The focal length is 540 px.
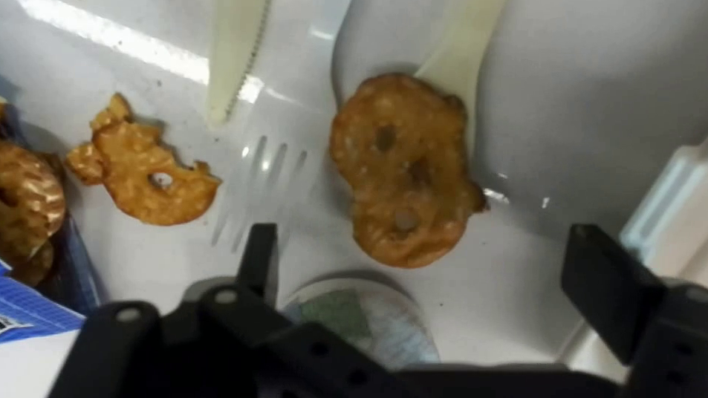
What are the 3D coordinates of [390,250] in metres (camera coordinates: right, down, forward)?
(0.011, 0.017, 0.177)

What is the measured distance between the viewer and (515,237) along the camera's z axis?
186 mm

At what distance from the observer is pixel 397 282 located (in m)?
0.193

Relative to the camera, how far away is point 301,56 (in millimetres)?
166

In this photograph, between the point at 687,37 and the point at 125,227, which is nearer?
the point at 687,37

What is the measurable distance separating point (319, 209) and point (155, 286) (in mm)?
70

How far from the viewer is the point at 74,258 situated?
0.618ft

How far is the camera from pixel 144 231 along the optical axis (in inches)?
7.46

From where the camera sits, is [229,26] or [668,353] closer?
[668,353]

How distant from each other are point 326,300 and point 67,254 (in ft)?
0.313

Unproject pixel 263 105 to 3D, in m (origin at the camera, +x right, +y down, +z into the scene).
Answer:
(-0.029, -0.030, 0.172)

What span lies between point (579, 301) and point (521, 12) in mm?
84

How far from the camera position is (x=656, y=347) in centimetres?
9.7

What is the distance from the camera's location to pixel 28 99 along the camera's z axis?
0.173 metres

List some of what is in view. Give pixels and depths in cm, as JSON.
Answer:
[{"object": "cream utensil", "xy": [480, 1], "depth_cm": 15.3}, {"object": "cookie", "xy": [406, 168], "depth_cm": 16.7}]

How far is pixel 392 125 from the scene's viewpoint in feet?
0.532

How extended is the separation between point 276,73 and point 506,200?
0.278 ft

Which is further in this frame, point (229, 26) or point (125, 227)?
point (125, 227)
